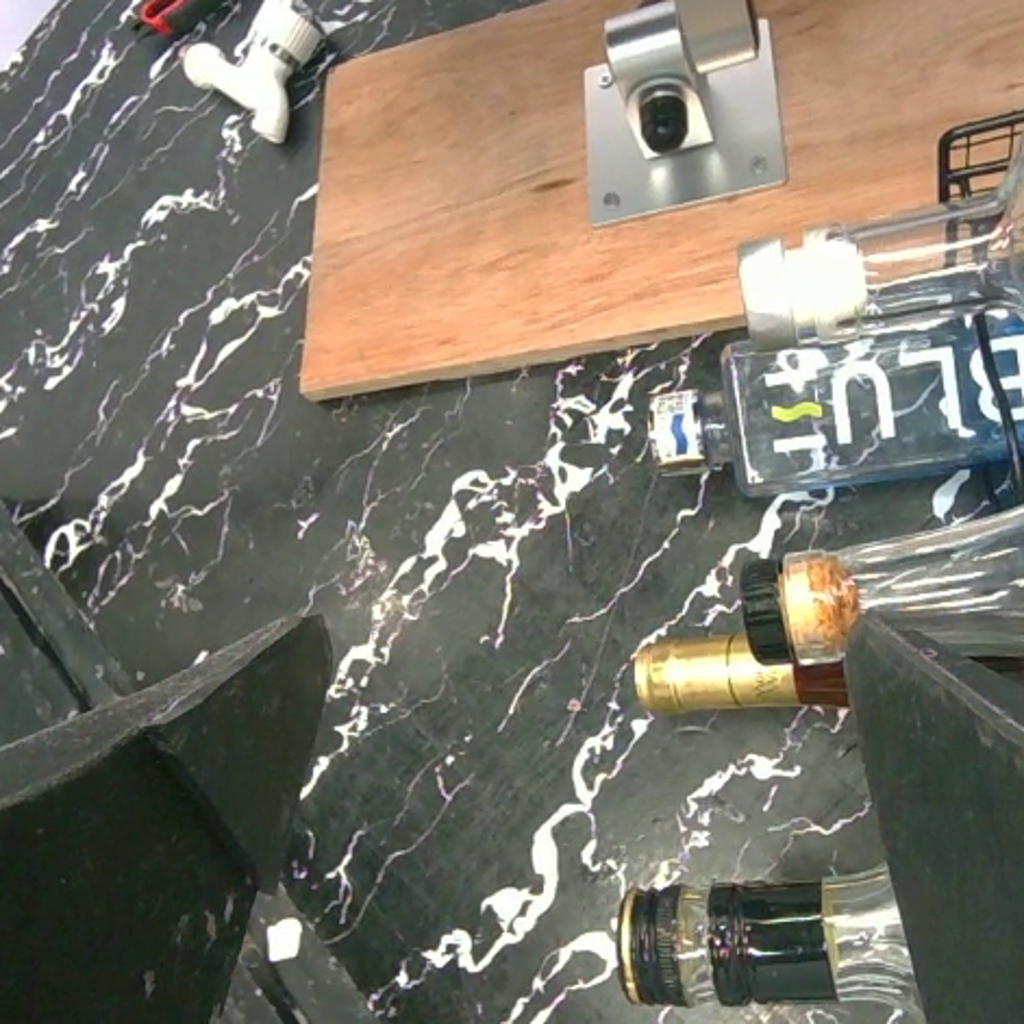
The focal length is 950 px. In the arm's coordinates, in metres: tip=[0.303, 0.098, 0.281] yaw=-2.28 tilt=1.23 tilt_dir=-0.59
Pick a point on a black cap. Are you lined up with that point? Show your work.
Black cap: pixel (759, 583)
Spot straight below the gripper: (795, 757)
Offset right in the picture: about 0.014 m, ignoring height (the point only appears left of the landing spot because of the viewpoint)
Offset up in the picture: about 0.032 m
Picture right, in the arm's axes = (cos(yaw), sin(yaw)) = (cos(-2.28), sin(-2.28)) = (-0.651, -0.759)
Picture up, in the arm's axes = (-sin(yaw), cos(yaw)) = (0.759, -0.651)
Move = offset right * picture right + offset up * picture up = 0.014 * (-0.651, -0.759) + 0.032 * (0.759, -0.651) = (0.015, -0.031) m
Goal = tip + move = (0.303, 0.098) + (0.015, -0.031) = (0.318, 0.067) m
Length of the move = sqrt(0.015^2 + (-0.031)^2) = 0.034 m
Lined up (within 0.02 m)? 0.034 >= 0.02, so no
